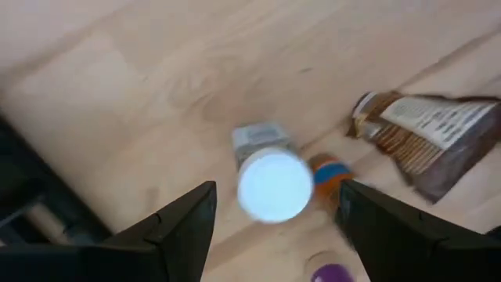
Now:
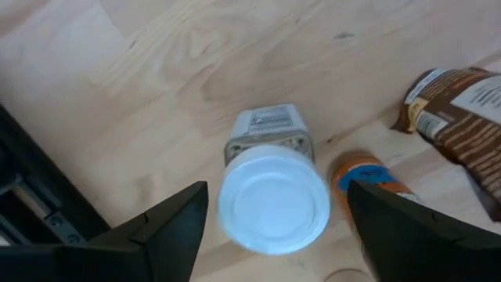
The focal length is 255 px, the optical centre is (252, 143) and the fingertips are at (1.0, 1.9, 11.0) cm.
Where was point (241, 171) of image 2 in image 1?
[254, 166]
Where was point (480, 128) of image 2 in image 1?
[396, 131]
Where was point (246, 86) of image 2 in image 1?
[236, 109]
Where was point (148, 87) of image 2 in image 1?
[155, 114]
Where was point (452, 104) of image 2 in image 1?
[380, 117]
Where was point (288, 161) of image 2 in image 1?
[284, 158]
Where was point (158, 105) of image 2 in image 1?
[165, 127]
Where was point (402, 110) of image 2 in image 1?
[351, 122]
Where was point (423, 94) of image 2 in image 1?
[363, 110]
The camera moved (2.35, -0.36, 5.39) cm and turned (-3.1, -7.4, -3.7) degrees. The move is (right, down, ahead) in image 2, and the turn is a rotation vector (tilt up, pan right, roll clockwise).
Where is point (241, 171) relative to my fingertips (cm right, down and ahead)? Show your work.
In image 1: (254, 166)
Lens distortion: small
With the camera's turn undone = (254, 166) rotated by (3.1, 7.4, 3.7) degrees = (286, 153)
Parallax in x = 286 - 241 = 45 px
Pixels from centre = 286 - 252 = 34 px
Depth = (focal length · move right - pixels from centre · move ahead) / parallax = (255 · 2.35 - 34 · 5.39) / 45 = (599.25 - 183.26) / 45 = 415.99 / 45 = 9.2 cm
Right of the camera = (x - centre x) · depth / focal length = (241 - 252) · 9.2 / 255 = -0.4 cm
Down from the camera = (y - centre y) · depth / focal length = (171 - 143) · 9.2 / 255 = 1.0 cm
From the fingertips = (right, down, depth) - fingertips = (-0.4, 1.0, 9.2) - (1.0, 1.9, 11.0) = (-1.4, -0.9, -1.8) cm
Between the fingers? maybe
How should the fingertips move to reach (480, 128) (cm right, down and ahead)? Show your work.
In image 1: (396, 131)
Lens distortion: small
With the camera's turn undone = (396, 131) rotated by (3.1, 7.4, 3.7) degrees = (445, 127)
Parallax in x = 445 - 480 = -35 px
Pixels from centre = 445 - 252 = 193 px
Depth = (focal length · move right - pixels from centre · move ahead) / parallax = (255 · 2.35 - 193 · 5.39) / (-35) = (599.25 - 1040.27) / (-35) = -441.02 / (-35) = 12.6 cm
Right of the camera = (x - centre x) · depth / focal length = (480 - 252) · 12.6 / 255 = 11.3 cm
Down from the camera = (y - centre y) · depth / focal length = (128 - 143) · 12.6 / 255 = -0.7 cm
From the fingertips = (right, down, depth) - fingertips = (11.3, -0.7, 12.6) - (1.0, 1.9, 11.0) = (10.3, -2.6, 1.6) cm
Between the fingers? no
